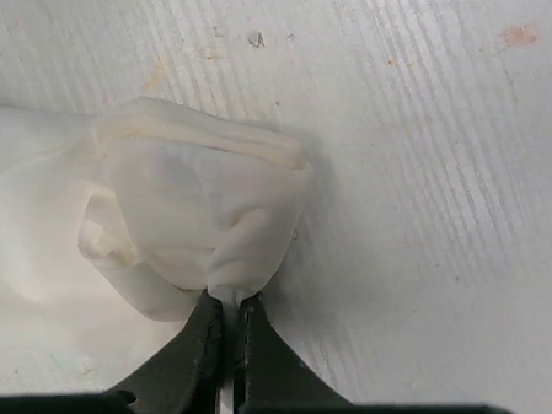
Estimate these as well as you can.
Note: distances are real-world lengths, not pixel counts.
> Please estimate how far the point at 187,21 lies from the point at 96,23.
Looks like 27 millimeters.
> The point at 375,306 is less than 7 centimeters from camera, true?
no
